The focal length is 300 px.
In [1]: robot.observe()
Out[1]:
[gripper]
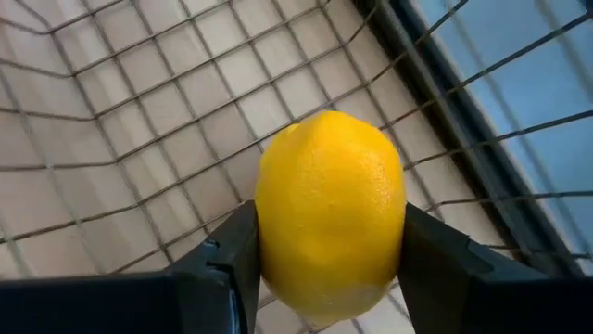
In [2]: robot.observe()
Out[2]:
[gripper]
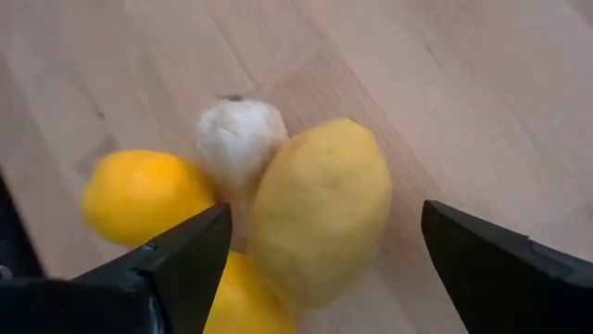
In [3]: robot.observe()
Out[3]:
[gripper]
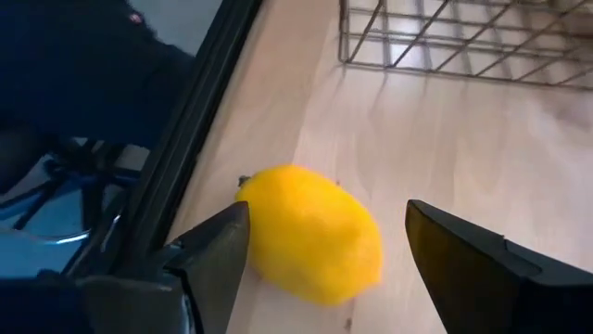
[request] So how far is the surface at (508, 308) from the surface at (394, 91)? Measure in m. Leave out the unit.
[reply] 0.156
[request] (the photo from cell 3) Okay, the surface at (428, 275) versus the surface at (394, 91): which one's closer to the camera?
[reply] surface at (428, 275)
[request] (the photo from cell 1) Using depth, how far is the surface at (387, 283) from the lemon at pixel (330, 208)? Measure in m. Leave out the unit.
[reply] 0.031
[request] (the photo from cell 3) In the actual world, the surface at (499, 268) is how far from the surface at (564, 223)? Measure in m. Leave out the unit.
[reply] 0.154
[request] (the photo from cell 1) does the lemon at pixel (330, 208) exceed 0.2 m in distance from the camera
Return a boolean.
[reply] False
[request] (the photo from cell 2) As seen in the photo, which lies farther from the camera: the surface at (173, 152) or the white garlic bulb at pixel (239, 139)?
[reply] surface at (173, 152)
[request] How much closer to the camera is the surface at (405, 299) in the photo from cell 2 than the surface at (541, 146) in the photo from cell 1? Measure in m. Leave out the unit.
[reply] 0.042
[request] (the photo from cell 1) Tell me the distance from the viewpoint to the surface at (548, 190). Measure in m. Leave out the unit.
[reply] 0.181
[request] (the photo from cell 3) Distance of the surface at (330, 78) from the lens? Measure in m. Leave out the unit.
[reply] 0.194
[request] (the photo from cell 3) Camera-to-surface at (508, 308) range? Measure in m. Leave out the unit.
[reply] 0.061
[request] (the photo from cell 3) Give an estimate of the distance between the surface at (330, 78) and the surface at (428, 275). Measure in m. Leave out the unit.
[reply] 0.138
